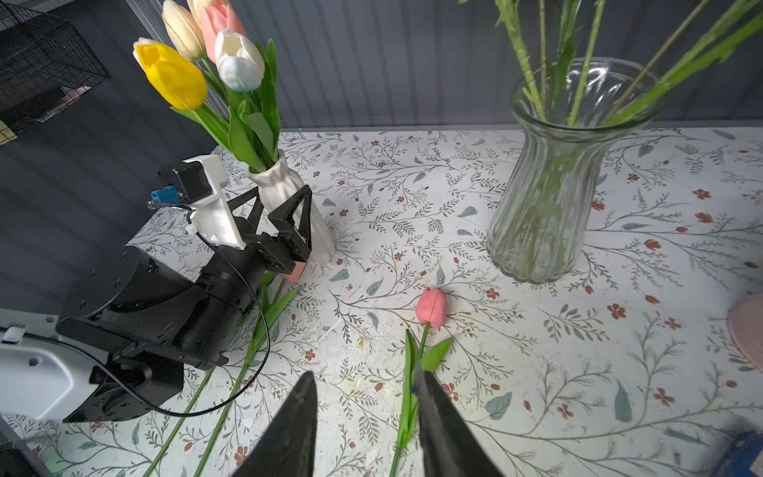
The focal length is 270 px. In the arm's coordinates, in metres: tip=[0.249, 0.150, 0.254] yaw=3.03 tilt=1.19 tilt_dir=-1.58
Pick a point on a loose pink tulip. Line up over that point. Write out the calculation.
Loose pink tulip: at (431, 305)
Going straight down, the gripper lands at: (428, 450)
Offset right in the image ≈ 0.023 m
Offset up in the image ≈ 0.127 m
Image right, in the arm's axes = (cos(yaw), sin(yaw)) = (cos(3.03), sin(3.03)) = (-0.994, 0.111)
Image up, in the arm's axes = (-sin(yaw), cos(yaw)) = (-0.111, -0.994)
Move = offset right × image right + offset up × image up = 0.023 × (-0.994, 0.111) + 0.127 × (-0.111, -0.994) = (-0.037, -0.124) m
Target = tip + move = (0.249, 0.150) + (-0.037, -0.124) = (0.212, 0.026) m
Distance to move = √((-0.037)² + (-0.124)²) = 0.129 m
Already lined up (within 0.02 m)? 0.129 ≥ 0.02, so no
